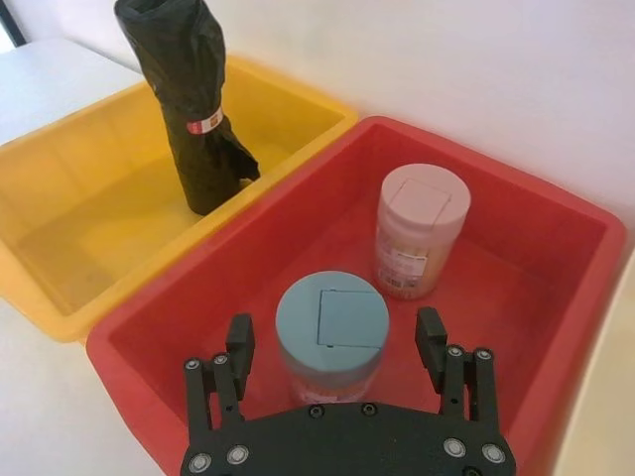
[INFO] the pale pink lidded jar at [420, 230] aperture needed: 1.8 inches
[INFO] larger camera distance the upright garbage bag at [188, 113] or the blue-grey lidded jar at [331, 333]: The upright garbage bag
[INFO] the pale pink lidded jar at [420, 230] z-depth: 8.2 inches
[INFO] distance camera to the yellow plastic bin at [89, 197]: 13.1 inches
[INFO] the pale pink lidded jar at [420, 230] size along longest axis: 3.4 inches
